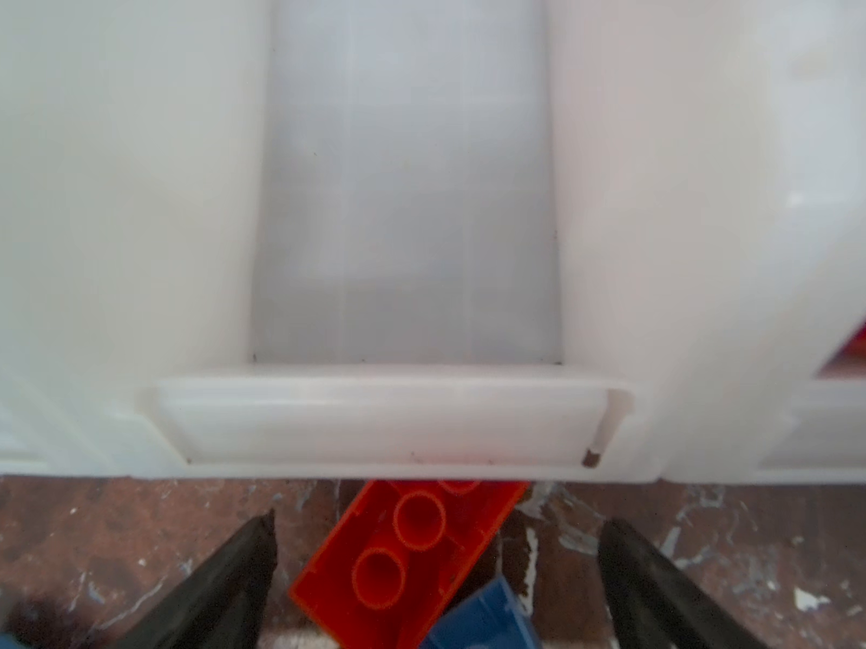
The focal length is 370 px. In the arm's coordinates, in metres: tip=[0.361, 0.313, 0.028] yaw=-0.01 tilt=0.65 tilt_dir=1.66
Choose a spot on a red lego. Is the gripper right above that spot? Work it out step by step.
Red lego: pixel (375, 587)
Where the gripper would land: (427, 535)
Offset right in the image ~ -0.013 m
Offset up in the image ~ -0.010 m
Image right, in the arm's axes = (cos(yaw), sin(yaw)) = (cos(-0.01), sin(-0.01)) = (1.000, -0.010)
Image up, in the arm's axes = (-sin(yaw), cos(yaw)) = (0.010, 1.000)
Move = offset right * image right + offset up * image up = -0.013 * (1.000, -0.010) + (-0.010) * (0.010, 1.000) = (-0.013, -0.010) m
Target = tip + move = (0.361, 0.313) + (-0.013, -0.010) = (0.348, 0.303) m
Distance to move = sqrt((-0.013)**2 + (-0.010)**2) = 0.016 m
Lined up (within 0.02 m)? 0.016 < 0.02, so yes
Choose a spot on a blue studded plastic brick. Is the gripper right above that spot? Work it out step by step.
Blue studded plastic brick: pixel (486, 623)
Where the gripper would land: (427, 535)
Offset right in the image ~ 0.016 m
Offset up in the image ~ -0.023 m
Image right, in the arm's axes = (cos(yaw), sin(yaw)) = (cos(-0.01), sin(-0.01)) = (1.000, -0.010)
Image up, in the arm's axes = (-sin(yaw), cos(yaw)) = (0.010, 1.000)
Move = offset right * image right + offset up * image up = 0.016 * (1.000, -0.010) + (-0.023) * (0.010, 1.000) = (0.016, -0.023) m
Target = tip + move = (0.361, 0.313) + (0.016, -0.023) = (0.377, 0.290) m
Distance to move = sqrt(0.016**2 + (-0.023)**2) = 0.028 m
Lined up (within 0.02 m)? 0.028 >= 0.02, so no
